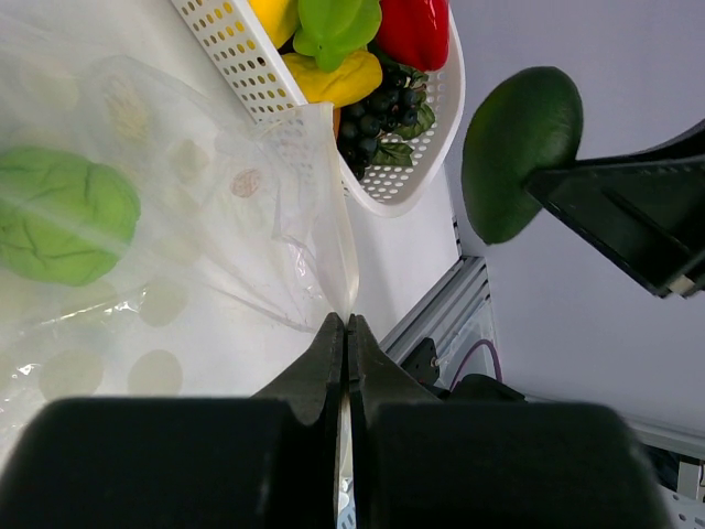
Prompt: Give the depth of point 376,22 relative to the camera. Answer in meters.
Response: Estimated at 0.288 meters.

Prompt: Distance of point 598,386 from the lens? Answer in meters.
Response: 0.727 meters from the camera.

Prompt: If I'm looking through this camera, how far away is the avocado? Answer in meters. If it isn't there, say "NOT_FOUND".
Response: Around 0.213 meters.

